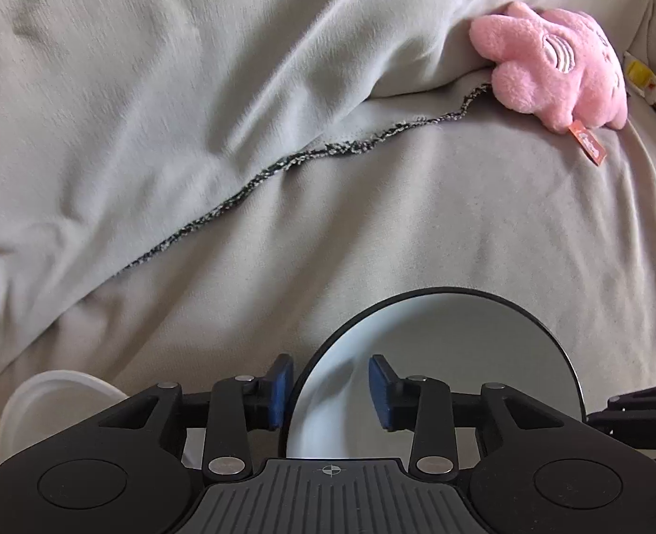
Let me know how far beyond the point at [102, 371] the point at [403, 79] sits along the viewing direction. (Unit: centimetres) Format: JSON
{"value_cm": 7.8}

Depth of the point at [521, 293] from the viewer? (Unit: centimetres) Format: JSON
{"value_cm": 22.1}

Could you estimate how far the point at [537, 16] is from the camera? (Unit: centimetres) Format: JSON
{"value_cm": 24.2}

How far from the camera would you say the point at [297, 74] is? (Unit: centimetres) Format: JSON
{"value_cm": 21.9}

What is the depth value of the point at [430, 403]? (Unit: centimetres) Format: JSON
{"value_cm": 8.6}

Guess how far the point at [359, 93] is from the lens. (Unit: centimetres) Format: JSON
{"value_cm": 25.4}

